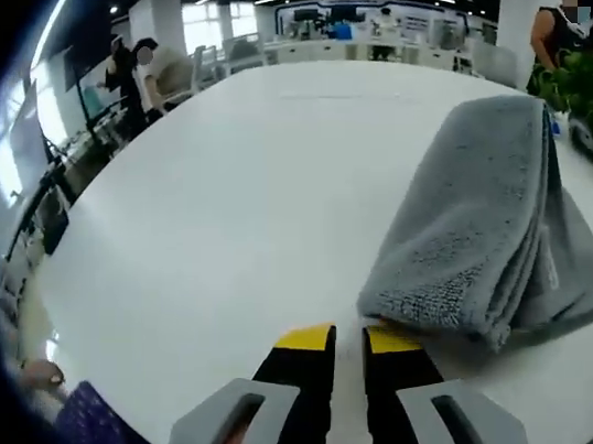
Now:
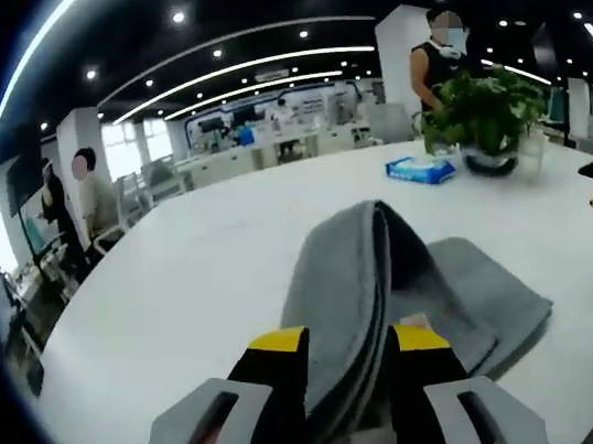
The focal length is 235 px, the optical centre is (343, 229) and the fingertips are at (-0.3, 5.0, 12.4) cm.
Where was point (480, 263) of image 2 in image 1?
[580, 220]
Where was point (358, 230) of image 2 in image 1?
[527, 123]
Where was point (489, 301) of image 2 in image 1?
[586, 253]
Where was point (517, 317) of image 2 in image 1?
out of view
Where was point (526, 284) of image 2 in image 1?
out of view
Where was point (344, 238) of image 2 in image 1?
[509, 123]
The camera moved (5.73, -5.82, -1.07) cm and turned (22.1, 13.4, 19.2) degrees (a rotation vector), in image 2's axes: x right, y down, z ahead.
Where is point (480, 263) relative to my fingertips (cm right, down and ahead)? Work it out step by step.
Match in image 1: (580, 220)
Lens distortion: too large to triangulate
Depth ≈ 23.7 cm
Right of the camera ≈ 15.9 cm
Down from the camera ≈ 4.0 cm
From the fingertips = (right, down, depth) - fingertips = (15.9, 4.0, 23.7) - (-0.3, 5.0, 12.4) = (16.2, -1.0, 11.3) cm
Is that point where the fingertips would close? no
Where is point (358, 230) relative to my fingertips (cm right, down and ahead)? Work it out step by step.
Match in image 1: (527, 123)
Lens distortion: too large to triangulate
Depth ≈ 16.3 cm
Right of the camera = (x - centre x) · depth / focal length = (358 - 343) · 16.3 / 235 = 1.0 cm
Down from the camera = (y - centre y) · depth / focal length = (230 - 229) · 16.3 / 235 = 0.1 cm
From the fingertips = (right, down, depth) - fingertips = (1.0, 0.1, 16.3) - (-0.3, 5.0, 12.4) = (1.3, -4.9, 3.9) cm
Is that point where the fingertips would close? no
